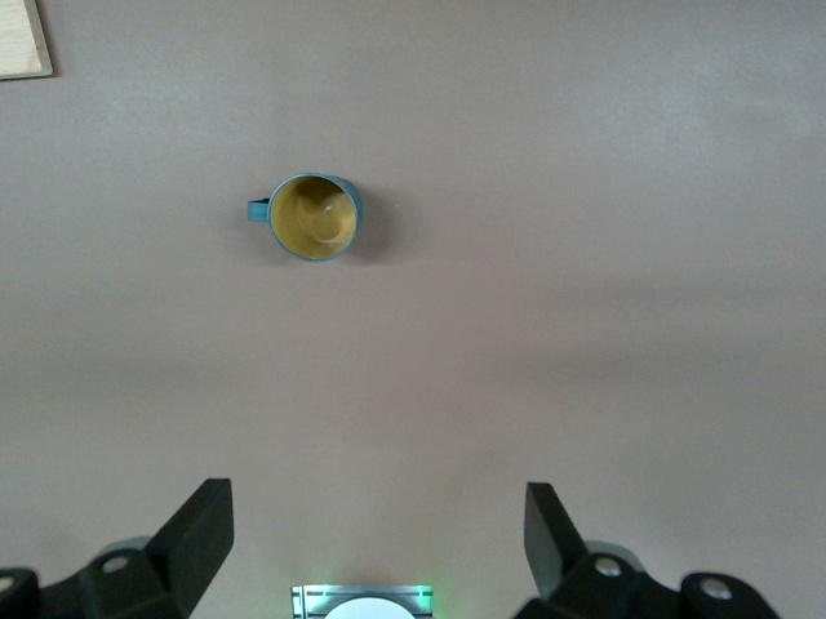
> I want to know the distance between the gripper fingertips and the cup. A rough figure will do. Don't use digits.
forty-three centimetres
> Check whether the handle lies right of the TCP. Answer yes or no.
no
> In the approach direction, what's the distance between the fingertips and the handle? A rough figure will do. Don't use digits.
thirty-two centimetres
